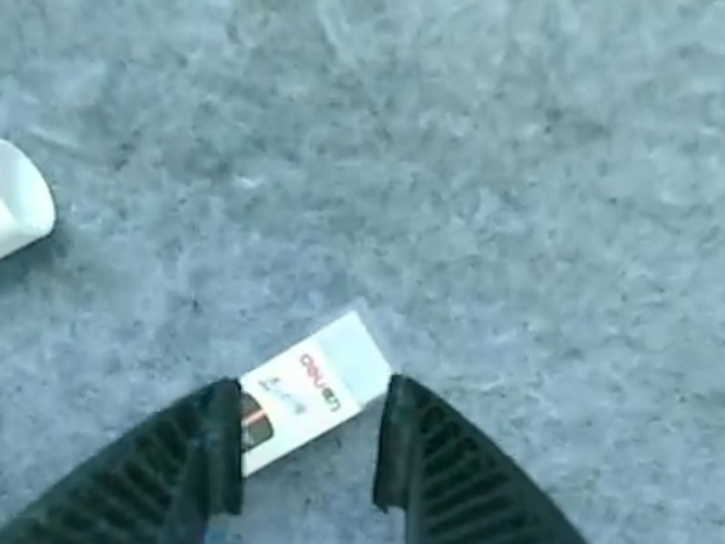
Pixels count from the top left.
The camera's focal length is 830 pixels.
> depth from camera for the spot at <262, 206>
around 15.4 centimetres
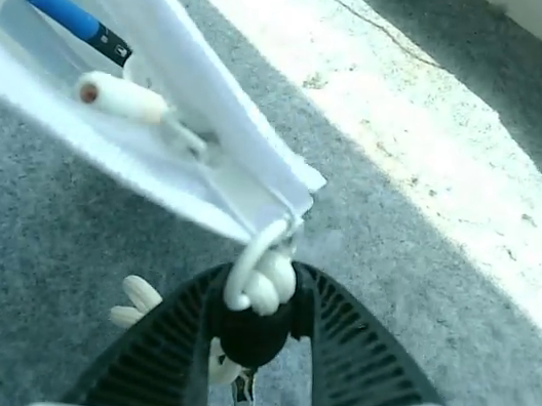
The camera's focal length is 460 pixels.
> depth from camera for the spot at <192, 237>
around 25.5 centimetres
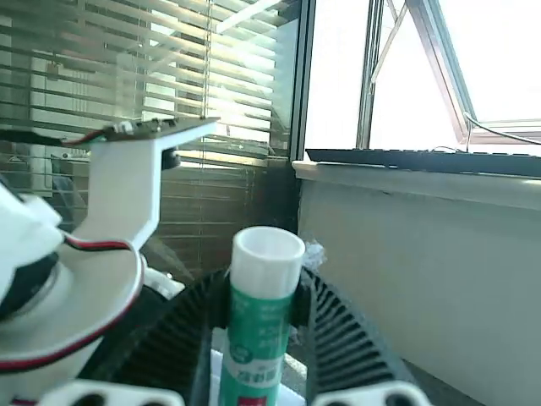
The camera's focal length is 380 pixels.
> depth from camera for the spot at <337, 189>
around 65.6 centimetres
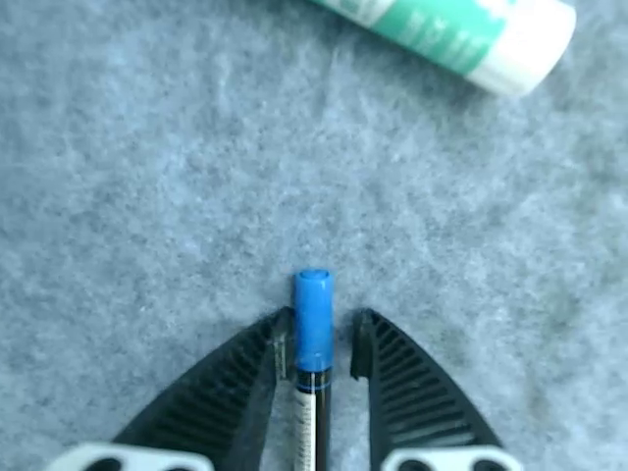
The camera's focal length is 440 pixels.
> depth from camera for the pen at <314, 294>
around 10.6 centimetres
